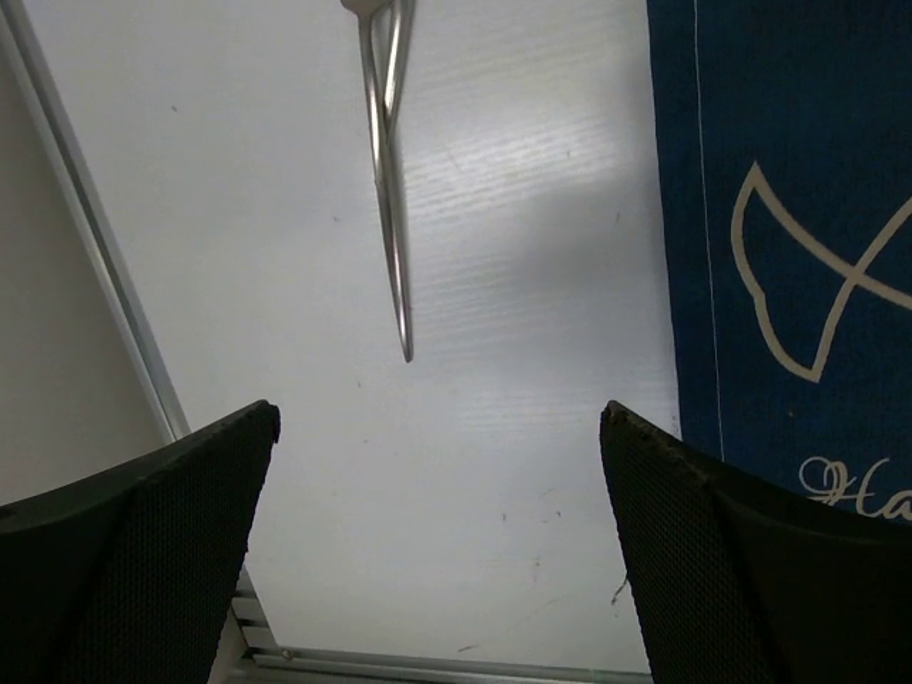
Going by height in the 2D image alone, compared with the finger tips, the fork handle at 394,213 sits higher.
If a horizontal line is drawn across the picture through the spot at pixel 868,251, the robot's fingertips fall below it.
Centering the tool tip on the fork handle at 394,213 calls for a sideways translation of 2.6 centimetres left.
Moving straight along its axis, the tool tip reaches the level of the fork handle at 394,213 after 14.7 centimetres.
